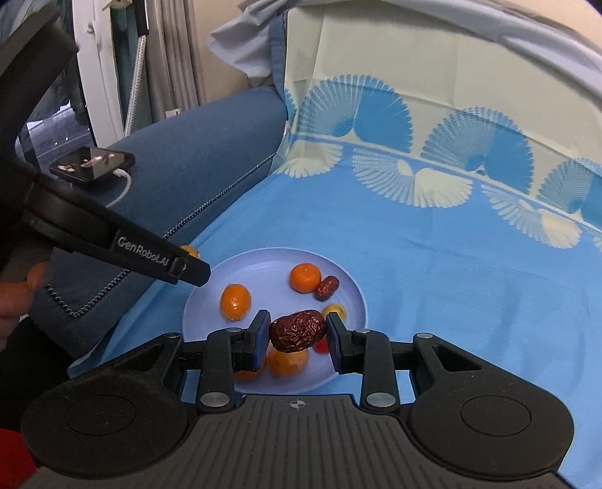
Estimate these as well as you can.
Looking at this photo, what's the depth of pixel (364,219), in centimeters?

45.8 centimeters

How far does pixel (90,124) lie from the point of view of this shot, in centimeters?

78.6 centimeters

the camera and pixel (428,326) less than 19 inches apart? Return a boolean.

True

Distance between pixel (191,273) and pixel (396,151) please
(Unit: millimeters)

545 millimeters

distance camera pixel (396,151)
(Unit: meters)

0.575 meters

